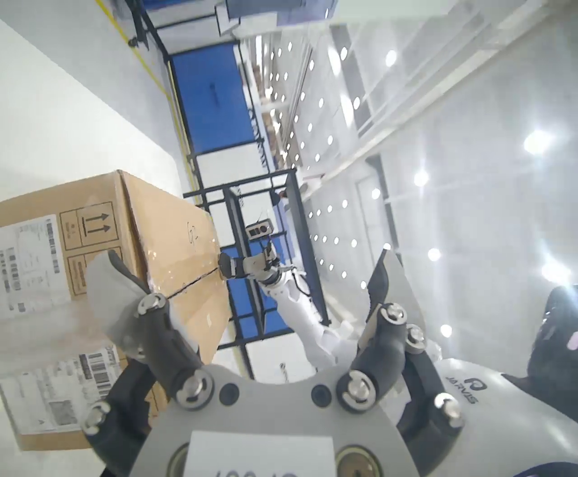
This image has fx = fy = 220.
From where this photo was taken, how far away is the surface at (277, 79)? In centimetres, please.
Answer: 511.2
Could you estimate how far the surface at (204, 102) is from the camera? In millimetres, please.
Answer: 3030
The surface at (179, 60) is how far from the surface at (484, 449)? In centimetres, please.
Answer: 433.5
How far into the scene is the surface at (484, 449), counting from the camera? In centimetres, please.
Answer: 26.7
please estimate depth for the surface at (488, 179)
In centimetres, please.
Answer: 332.0
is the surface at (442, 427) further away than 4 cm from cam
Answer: Yes
